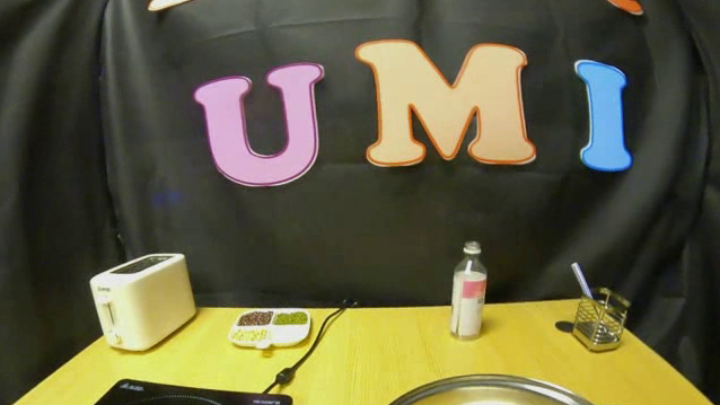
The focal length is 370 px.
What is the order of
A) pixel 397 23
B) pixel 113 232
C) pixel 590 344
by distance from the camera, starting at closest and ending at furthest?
pixel 590 344, pixel 397 23, pixel 113 232

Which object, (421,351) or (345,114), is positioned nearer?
(421,351)

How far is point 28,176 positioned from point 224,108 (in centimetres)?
49.1

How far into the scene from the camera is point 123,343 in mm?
526

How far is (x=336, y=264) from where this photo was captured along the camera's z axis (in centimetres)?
78.0

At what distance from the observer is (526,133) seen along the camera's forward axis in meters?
0.693

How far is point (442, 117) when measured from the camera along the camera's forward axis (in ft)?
2.303

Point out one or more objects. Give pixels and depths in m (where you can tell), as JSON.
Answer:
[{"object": "bottle", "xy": [468, 291], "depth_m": 0.588}, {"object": "small divided dish", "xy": [271, 326], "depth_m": 0.646}, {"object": "toaster", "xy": [142, 300], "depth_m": 0.555}, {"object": "yellow table", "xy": [383, 346], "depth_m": 0.585}, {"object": "glass cup", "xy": [602, 318]}]

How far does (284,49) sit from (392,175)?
39.3cm

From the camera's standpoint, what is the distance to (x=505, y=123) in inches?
27.28

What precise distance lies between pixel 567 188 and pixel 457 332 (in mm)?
428

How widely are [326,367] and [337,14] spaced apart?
79.7cm

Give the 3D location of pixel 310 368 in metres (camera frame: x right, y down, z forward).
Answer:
(-0.076, 0.295, 0.509)

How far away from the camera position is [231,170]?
76.6cm

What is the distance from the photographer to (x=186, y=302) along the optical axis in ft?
2.290

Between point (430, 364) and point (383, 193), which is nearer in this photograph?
point (430, 364)

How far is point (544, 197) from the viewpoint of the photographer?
0.710 m

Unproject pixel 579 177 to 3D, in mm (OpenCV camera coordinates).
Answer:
(483, -90, 698)
